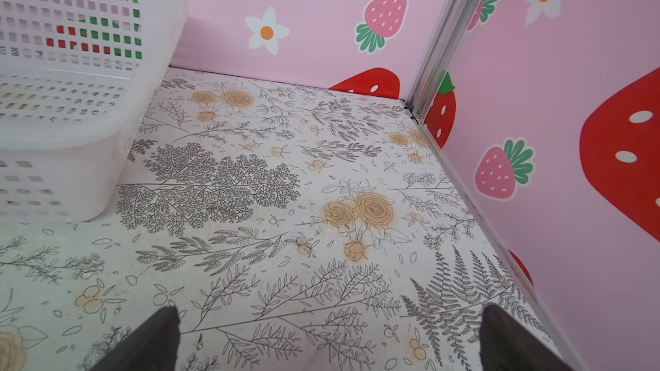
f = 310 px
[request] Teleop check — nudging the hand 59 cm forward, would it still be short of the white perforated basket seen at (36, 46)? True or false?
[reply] False.
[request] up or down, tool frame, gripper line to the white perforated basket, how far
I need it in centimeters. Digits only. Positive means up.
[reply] 3.0
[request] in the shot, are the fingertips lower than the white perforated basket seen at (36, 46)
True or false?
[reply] True.
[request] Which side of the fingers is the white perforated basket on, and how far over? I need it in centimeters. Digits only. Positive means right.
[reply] -31.0
